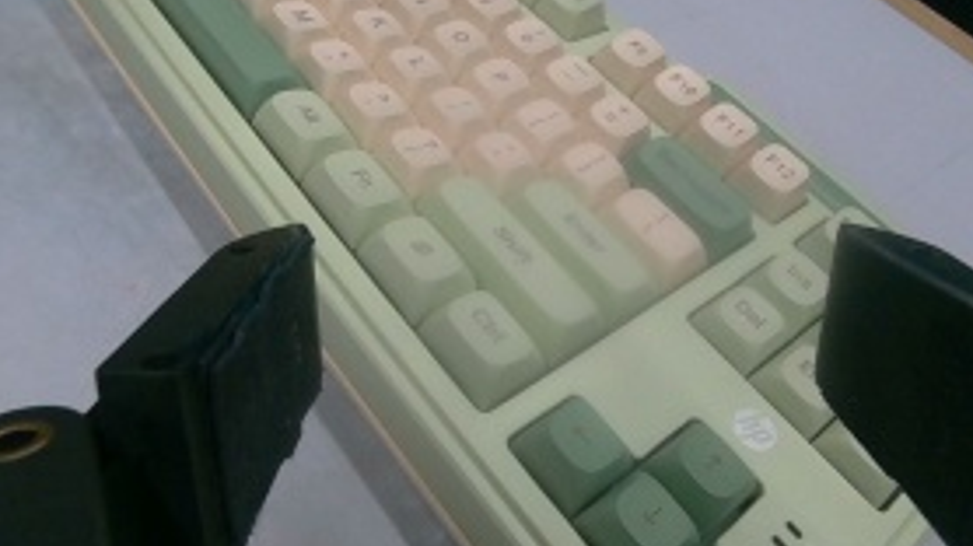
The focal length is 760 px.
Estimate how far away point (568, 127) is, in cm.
20.4
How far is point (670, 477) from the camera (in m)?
0.148
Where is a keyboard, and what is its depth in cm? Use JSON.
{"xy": [568, 215], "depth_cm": 18.3}
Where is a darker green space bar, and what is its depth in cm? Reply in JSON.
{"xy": [236, 50], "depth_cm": 19.1}
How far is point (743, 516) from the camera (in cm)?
15.0
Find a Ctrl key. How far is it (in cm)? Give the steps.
Pixel: (477, 341)
Edges: (449, 301), (516, 391)
Apparent size = sqrt((516 - 449)^2 + (391 - 301)^2) = 112 px
True size ≈ 2.3 cm
Distance from the camera = focal length * true size / apparent size = 760 * 2.3 / 112 = 15.6 cm
